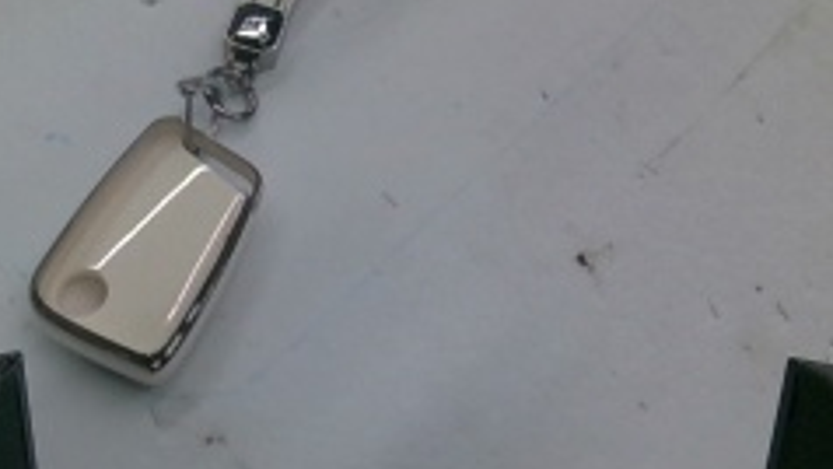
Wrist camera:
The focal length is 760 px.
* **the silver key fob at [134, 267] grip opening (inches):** 1.6
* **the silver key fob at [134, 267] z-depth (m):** 0.192
